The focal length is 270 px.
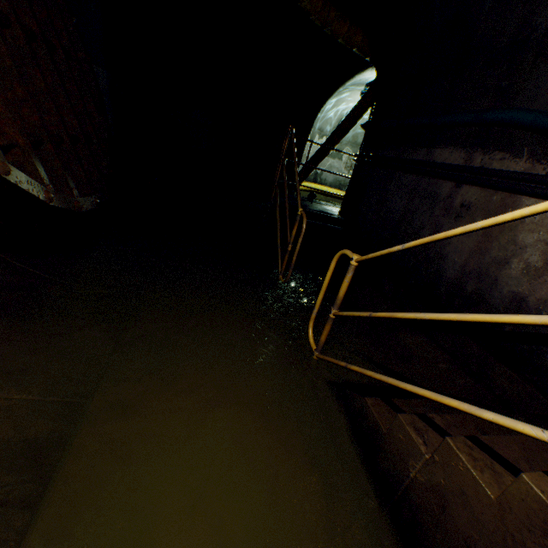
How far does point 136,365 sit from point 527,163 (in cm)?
369

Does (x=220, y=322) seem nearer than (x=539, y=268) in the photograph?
No

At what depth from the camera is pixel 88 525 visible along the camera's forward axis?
1288 millimetres

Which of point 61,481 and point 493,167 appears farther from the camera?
point 493,167

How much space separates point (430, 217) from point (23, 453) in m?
4.01

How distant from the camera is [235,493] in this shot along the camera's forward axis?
1.56 m

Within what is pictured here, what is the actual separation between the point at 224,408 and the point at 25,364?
52.5 inches

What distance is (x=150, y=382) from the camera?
6.79 ft

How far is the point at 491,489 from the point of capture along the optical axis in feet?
3.52

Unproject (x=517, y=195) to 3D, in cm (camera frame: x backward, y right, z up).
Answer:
(-241, 214, 69)

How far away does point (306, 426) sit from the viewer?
6.81ft

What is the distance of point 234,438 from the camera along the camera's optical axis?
1845 mm

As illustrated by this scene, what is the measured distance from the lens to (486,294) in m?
2.55

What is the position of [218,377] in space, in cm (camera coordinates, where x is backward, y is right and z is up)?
(-228, -46, -86)

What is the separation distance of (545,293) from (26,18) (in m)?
4.49

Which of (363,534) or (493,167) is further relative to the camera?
(493,167)

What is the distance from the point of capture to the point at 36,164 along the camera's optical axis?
1748 mm

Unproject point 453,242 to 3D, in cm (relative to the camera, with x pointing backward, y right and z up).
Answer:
(-296, 193, 34)

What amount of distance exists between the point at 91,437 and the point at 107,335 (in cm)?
79

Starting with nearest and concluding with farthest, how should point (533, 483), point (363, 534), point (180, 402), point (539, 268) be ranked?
point (533, 483)
point (363, 534)
point (180, 402)
point (539, 268)

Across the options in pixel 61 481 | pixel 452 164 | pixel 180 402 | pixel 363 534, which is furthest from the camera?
pixel 452 164

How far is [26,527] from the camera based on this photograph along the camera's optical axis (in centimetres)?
115

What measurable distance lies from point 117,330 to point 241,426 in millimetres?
1283
